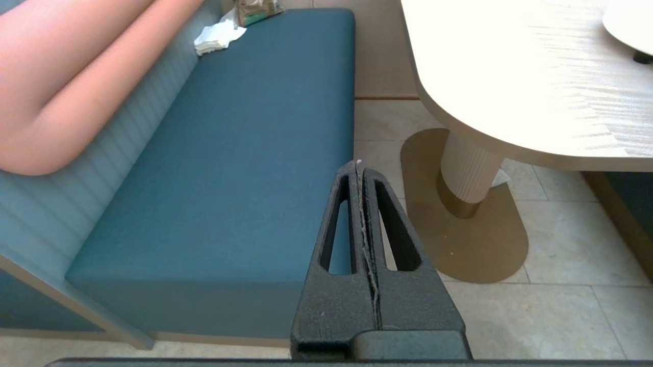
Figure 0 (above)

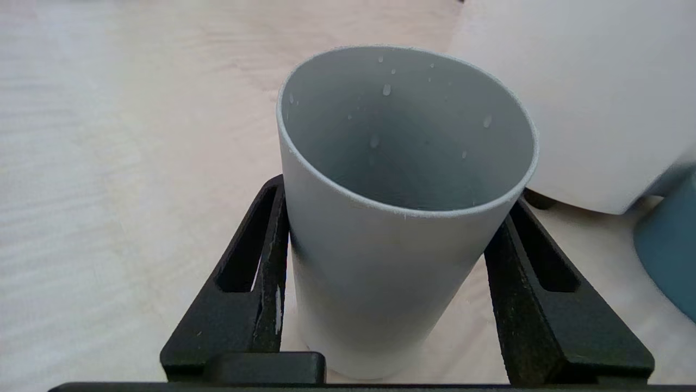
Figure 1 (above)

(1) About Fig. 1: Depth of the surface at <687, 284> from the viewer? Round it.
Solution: 20 cm
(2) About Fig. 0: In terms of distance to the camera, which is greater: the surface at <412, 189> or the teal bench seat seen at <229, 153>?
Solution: The surface at <412, 189>
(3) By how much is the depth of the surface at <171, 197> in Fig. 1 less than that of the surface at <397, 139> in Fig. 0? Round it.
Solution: 127 cm
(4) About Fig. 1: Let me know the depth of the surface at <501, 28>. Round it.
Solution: 22 cm
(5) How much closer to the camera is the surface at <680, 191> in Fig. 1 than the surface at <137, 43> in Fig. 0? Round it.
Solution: 42 cm
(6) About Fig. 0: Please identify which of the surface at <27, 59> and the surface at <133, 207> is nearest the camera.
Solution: The surface at <27, 59>
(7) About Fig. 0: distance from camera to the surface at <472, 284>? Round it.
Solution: 102 cm
